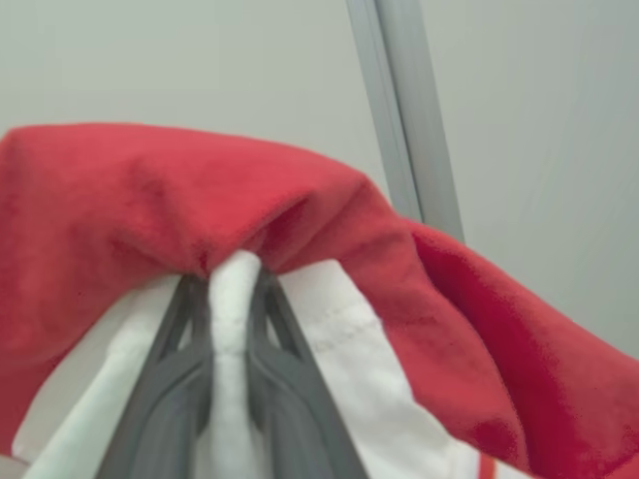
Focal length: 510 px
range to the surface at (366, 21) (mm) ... 513
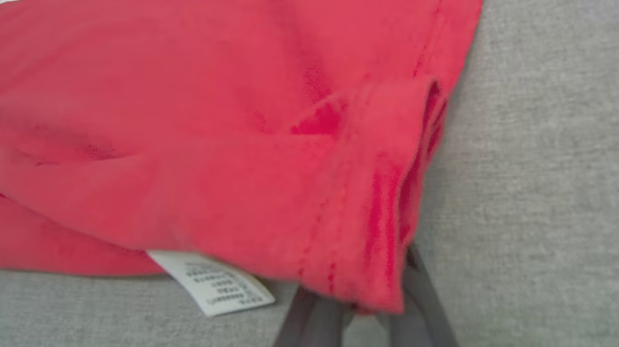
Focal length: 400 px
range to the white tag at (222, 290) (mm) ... 117
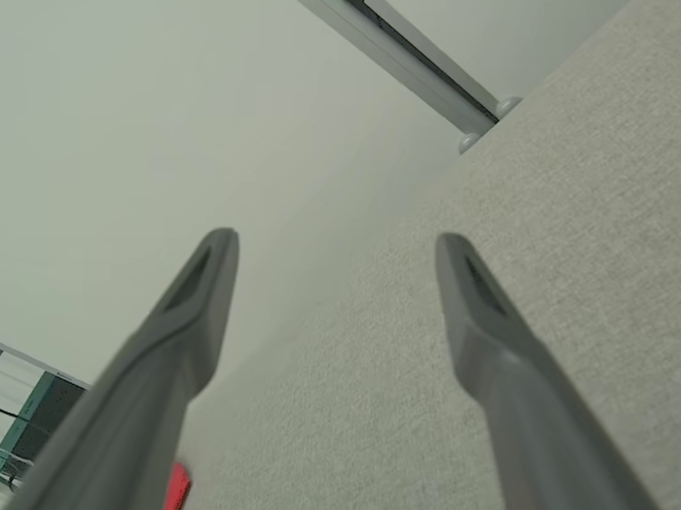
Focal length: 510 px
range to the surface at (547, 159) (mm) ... 295
